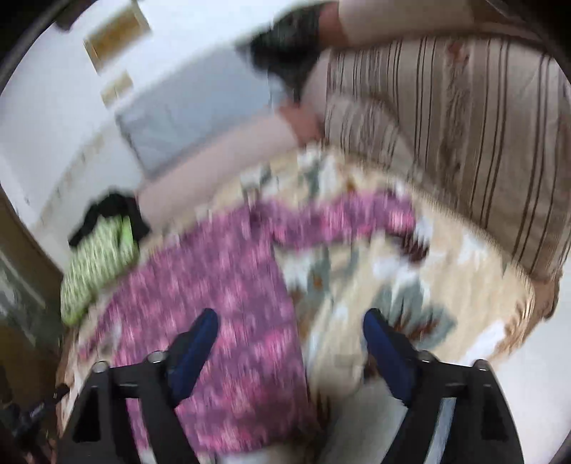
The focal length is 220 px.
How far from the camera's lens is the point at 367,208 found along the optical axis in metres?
0.366

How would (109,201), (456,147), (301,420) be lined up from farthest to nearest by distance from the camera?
(109,201)
(456,147)
(301,420)

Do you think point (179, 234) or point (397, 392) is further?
point (179, 234)

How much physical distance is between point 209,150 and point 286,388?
0.774 m

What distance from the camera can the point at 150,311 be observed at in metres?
0.456

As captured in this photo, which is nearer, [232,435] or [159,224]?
[232,435]

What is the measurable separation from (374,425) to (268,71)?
3.505ft

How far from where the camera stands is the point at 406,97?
31.9 centimetres

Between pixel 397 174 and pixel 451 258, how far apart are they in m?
0.254

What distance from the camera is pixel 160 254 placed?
0.622m

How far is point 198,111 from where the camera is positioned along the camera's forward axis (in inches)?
26.30

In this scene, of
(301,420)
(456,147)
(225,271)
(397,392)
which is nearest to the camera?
(397,392)

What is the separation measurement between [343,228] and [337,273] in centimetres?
8.2

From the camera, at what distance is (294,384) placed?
24.3cm

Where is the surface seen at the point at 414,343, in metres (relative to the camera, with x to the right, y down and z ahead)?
(0.158, 0.113, 0.222)

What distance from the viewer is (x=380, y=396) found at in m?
0.194

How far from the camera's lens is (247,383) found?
0.265 m

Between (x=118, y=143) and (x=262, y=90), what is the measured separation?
0.711 meters

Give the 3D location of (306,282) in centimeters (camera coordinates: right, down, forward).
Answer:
(3.2, 4.8, 35.6)

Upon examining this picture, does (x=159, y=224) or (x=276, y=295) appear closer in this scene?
(x=276, y=295)

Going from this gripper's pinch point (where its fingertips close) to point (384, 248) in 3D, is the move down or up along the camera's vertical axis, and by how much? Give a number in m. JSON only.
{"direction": "up", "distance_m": 0.042}

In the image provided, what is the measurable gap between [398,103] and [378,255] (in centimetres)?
34.3

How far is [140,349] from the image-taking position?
14.80 inches

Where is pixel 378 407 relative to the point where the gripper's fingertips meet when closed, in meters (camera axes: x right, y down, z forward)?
(0.101, 0.137, 0.057)

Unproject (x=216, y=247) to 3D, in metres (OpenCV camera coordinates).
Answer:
(-0.170, -0.011, 0.512)

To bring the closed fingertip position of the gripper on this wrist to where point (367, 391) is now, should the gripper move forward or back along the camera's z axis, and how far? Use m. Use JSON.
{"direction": "forward", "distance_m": 0.078}

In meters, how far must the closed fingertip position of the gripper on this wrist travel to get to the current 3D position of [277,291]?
0.219
